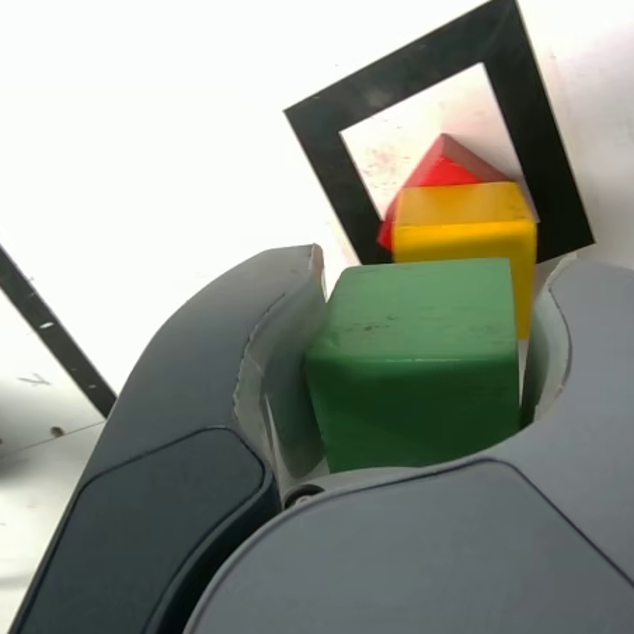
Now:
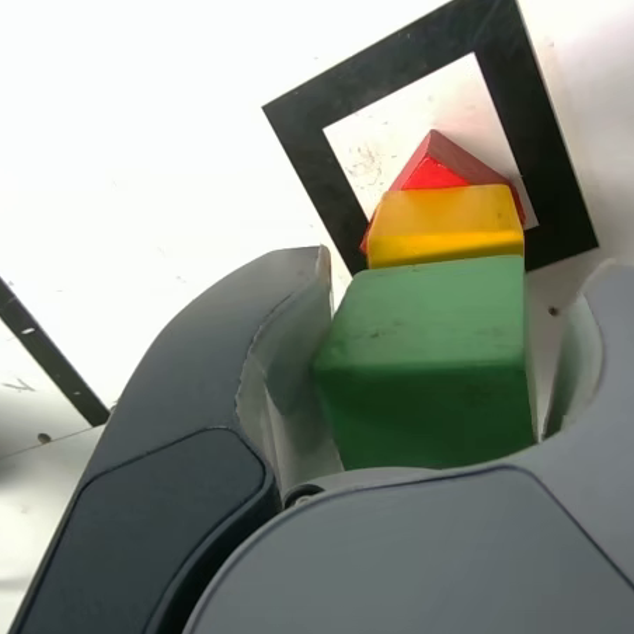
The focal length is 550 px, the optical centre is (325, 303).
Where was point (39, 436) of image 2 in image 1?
[52, 430]
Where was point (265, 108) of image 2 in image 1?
[286, 112]
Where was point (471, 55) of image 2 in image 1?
[480, 65]
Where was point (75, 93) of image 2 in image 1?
[104, 96]
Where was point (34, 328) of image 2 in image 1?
[53, 323]
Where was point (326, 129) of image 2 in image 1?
[343, 132]
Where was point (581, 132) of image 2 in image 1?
[579, 137]
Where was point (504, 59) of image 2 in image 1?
[509, 69]
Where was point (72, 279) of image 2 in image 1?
[92, 275]
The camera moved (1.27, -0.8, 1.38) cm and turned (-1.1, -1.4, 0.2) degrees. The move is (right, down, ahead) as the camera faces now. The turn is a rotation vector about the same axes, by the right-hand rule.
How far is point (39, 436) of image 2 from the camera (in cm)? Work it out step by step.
Same point in image 1: (52, 430)
Lens distortion: small
Without the rotation = (52, 430) rotated by (1.1, 1.4, -0.2) degrees = (70, 418)
Parallax in x = 70 - 39 = 31 px
Pixels from centre = 70 - 325 = -255 px
Depth = (focal length × move right - pixels from centre × move ahead) / parallax = (550 × 1.27 - (-255) × 1.38) / 31 = (698.5 - (-351.9)) / 31 = 1050.4 / 31 = 33.9 cm
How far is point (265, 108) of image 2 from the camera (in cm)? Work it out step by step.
Same point in image 1: (286, 112)
Lens distortion: small
Without the rotation = (286, 112) rotated by (1.1, 1.4, -0.2) degrees = (299, 100)
Parallax in x = 299 - 265 = 34 px
Pixels from centre = 299 - 325 = -26 px
Depth = (focal length × move right - pixels from centre × move ahead) / parallax = (550 × 1.27 - (-26) × 1.38) / 34 = (698.5 - (-35.88)) / 34 = 734.38 / 34 = 21.6 cm
